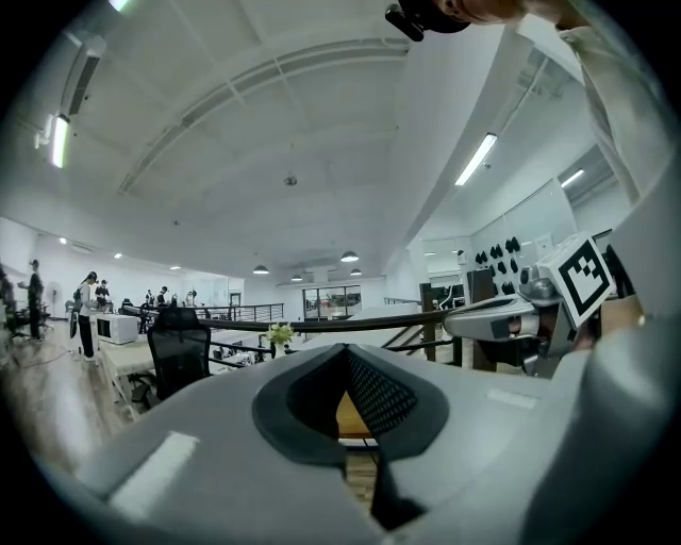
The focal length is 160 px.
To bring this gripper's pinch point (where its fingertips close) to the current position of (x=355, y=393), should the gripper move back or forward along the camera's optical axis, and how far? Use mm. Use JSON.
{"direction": "back", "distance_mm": 23}

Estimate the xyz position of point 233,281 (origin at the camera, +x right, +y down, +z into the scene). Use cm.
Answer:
(-394.6, 45.8, 508.7)

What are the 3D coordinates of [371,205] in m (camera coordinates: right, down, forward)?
(0.707, -1.592, 3.881)

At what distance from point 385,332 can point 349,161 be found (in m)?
3.02

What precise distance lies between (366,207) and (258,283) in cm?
497.1

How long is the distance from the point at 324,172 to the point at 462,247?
3.54 meters

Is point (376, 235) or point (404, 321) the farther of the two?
point (376, 235)

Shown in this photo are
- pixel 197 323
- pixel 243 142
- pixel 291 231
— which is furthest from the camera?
pixel 291 231

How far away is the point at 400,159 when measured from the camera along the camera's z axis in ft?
7.07

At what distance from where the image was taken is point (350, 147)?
7.519ft

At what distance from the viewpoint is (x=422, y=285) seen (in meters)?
2.34

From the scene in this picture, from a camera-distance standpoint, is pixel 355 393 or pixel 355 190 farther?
pixel 355 190

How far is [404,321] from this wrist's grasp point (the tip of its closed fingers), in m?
1.05

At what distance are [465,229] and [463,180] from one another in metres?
1.61

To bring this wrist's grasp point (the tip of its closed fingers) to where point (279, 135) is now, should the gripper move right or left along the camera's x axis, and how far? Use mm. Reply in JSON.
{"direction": "left", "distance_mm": 981}

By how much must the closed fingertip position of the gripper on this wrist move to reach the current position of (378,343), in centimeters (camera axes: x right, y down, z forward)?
(53.6, 113.0, 227.5)

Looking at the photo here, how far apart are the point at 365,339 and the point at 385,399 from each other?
103.62 inches

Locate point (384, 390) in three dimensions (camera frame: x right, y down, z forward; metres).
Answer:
(0.019, 0.058, 0.065)

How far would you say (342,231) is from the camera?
494.7 cm

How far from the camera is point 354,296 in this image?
659.1 cm

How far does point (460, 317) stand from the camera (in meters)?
0.15

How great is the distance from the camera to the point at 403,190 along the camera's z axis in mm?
2331

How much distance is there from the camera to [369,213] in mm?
4168

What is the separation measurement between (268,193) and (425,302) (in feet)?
12.13

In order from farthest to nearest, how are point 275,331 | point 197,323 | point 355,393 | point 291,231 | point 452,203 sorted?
point 291,231 → point 452,203 → point 197,323 → point 275,331 → point 355,393

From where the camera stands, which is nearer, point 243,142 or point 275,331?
point 275,331

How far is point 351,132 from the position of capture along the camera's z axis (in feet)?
6.62
